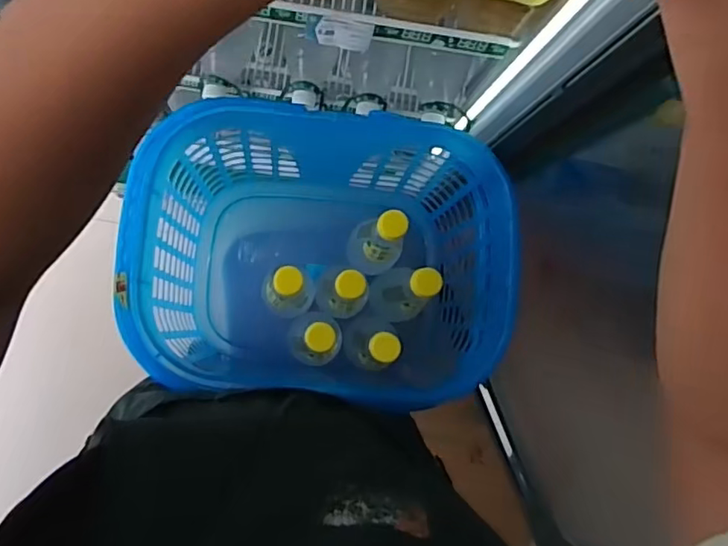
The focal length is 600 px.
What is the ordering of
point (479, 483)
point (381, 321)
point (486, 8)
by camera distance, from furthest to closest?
point (479, 483), point (381, 321), point (486, 8)

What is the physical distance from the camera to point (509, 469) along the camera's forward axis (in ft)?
3.891

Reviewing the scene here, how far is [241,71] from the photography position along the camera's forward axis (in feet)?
2.765

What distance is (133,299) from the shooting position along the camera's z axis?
0.576 meters

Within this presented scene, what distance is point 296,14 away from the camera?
0.607m

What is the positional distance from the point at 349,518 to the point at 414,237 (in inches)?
23.55

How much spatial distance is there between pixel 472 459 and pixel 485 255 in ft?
2.789

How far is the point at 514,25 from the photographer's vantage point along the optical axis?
1.995 ft

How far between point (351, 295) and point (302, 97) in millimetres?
343

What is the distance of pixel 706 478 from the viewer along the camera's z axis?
30.7 cm

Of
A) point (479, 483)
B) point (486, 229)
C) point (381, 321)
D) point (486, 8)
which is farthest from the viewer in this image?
point (479, 483)

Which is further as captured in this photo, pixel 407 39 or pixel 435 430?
pixel 435 430

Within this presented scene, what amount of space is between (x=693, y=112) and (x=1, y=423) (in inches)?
29.89

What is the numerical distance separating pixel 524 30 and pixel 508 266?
0.787 feet

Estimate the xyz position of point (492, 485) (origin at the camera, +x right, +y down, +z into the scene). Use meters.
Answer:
(0.284, 0.477, 1.390)

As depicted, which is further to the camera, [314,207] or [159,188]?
[314,207]

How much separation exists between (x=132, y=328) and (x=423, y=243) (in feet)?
1.400

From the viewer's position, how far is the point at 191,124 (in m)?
0.614

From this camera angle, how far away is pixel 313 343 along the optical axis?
60.8 centimetres

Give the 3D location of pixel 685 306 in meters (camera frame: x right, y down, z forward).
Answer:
(0.148, 0.015, 0.292)

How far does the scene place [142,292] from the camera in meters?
0.585

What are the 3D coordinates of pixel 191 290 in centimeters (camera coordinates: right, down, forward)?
(-23.5, 2.3, 79.4)

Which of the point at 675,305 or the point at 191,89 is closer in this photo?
the point at 675,305
